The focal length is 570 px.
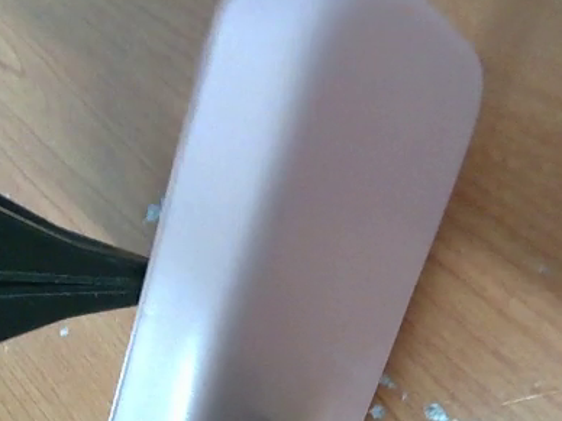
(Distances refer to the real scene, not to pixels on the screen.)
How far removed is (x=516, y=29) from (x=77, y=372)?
0.633 feet

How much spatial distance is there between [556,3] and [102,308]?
143 mm

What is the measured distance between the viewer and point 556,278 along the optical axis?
0.398ft

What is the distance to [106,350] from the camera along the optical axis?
211mm

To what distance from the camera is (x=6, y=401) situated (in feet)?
0.823

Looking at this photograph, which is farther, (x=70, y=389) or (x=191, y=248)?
(x=70, y=389)

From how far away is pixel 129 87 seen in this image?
207mm

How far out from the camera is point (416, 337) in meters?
0.140

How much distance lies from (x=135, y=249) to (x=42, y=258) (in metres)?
0.052

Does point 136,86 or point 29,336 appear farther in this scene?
point 29,336

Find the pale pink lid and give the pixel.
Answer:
(310,203)

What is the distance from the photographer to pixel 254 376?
0.287 ft

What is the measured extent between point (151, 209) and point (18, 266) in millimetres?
58

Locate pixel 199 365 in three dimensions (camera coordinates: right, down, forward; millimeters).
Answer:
(-12, 22, 81)

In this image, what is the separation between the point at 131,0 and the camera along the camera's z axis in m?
0.207

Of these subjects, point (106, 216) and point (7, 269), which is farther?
point (106, 216)

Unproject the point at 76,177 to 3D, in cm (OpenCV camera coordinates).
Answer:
(-7.9, -1.2, 22.3)

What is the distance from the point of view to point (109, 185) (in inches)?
8.34
